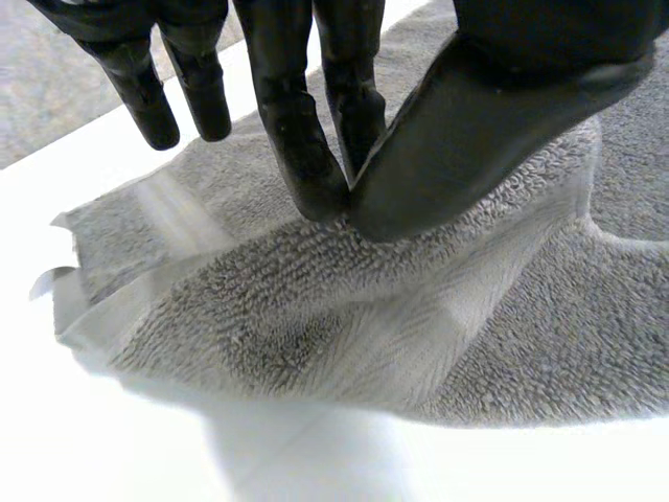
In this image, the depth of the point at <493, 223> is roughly 0.174m.
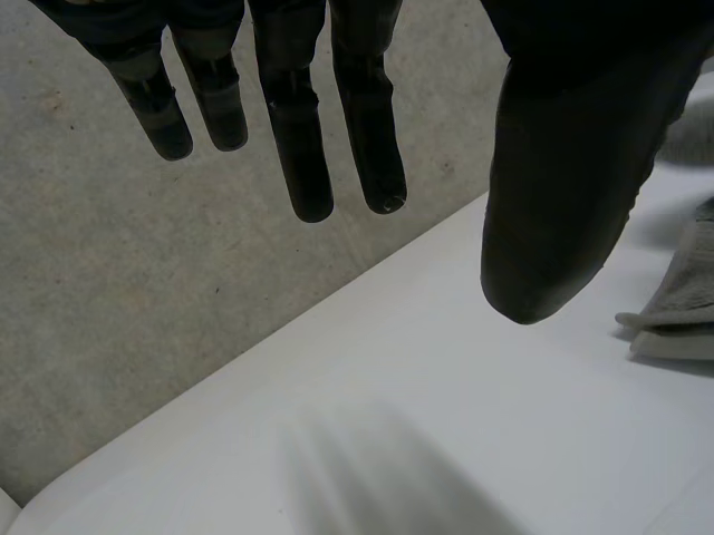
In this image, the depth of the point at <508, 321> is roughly 0.339m.
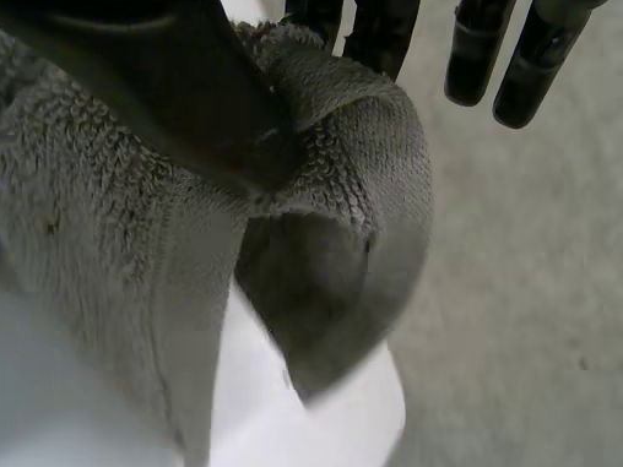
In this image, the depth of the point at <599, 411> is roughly 0.529m.
